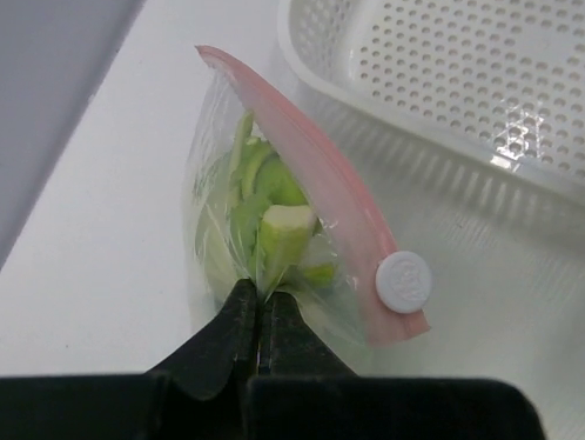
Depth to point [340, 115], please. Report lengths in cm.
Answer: ~40.6 centimetres
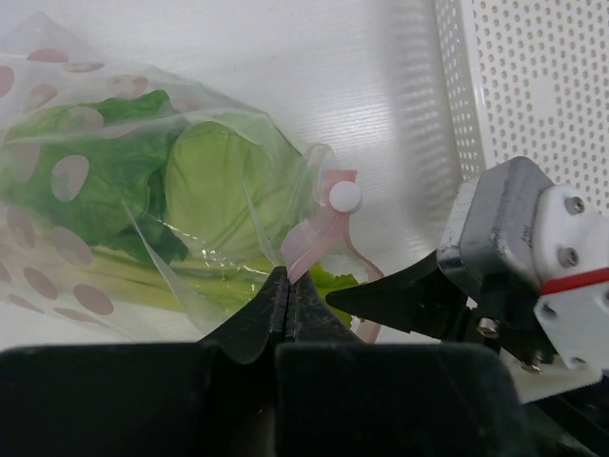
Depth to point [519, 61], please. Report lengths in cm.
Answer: ~35.2 centimetres
